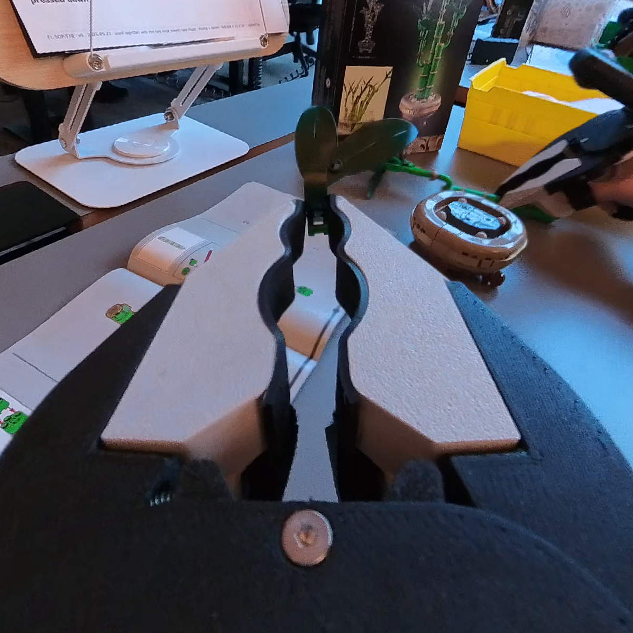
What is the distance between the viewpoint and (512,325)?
1.184 feet

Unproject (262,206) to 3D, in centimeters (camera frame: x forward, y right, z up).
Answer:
(43.6, -5.7, 12.2)

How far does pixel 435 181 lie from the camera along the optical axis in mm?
528

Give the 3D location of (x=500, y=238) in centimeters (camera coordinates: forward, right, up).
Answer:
(35.3, 15.6, 7.1)

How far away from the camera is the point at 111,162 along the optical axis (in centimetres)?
45.7

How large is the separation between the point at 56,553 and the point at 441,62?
59.5 centimetres

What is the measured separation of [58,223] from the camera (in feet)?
1.236

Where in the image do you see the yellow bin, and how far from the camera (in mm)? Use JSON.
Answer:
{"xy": [526, 112], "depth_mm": 531}

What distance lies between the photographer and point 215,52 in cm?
36.6

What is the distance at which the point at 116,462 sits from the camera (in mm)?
67

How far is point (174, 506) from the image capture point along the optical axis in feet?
0.193

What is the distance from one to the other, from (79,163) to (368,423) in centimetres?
49.4

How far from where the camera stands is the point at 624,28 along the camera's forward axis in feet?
2.609

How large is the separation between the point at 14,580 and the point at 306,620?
0.035m

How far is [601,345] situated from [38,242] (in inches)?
19.08
